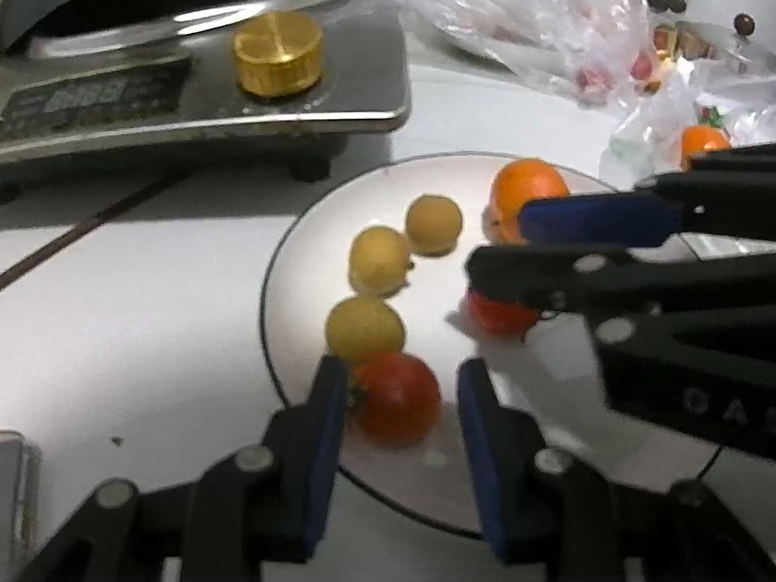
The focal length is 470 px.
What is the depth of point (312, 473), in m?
0.08
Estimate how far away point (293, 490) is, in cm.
7.2
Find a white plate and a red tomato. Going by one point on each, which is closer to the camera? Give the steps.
White plate: pixel (547, 374), depth ~ 15.9 cm
Red tomato: pixel (398, 405), depth ~ 12.5 cm
Compare the depths: 12.5 < 15.9
Closer: red tomato
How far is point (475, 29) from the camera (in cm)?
36.9
